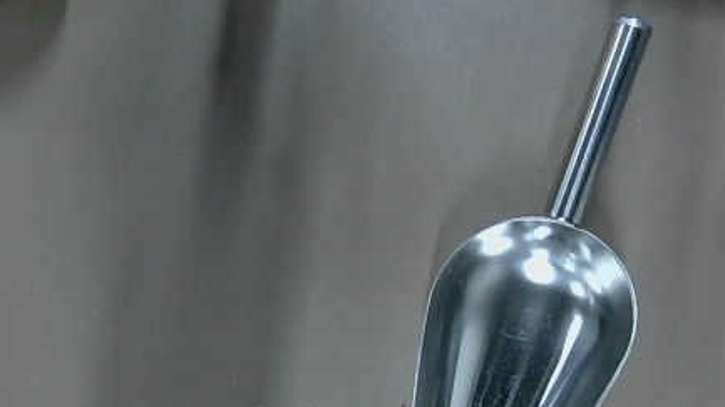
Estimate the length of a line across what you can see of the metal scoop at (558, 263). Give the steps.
Physical size ≈ 7.6 cm
Opposite edges: (488, 228), (635, 301)
Apparent size = √((635 − 488)² + (301 − 228)²) = 164 px
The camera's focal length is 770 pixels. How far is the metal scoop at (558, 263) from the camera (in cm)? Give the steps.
Distance = focal length × physical size / apparent size = 770 × 7.6 / 164 = 35.7 cm
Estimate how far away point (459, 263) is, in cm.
36.1
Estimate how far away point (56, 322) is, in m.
0.389
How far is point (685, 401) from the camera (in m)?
0.404
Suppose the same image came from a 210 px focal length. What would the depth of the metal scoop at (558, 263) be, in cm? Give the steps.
Distance = focal length × physical size / apparent size = 210 × 7.6 / 164 = 9.7 cm
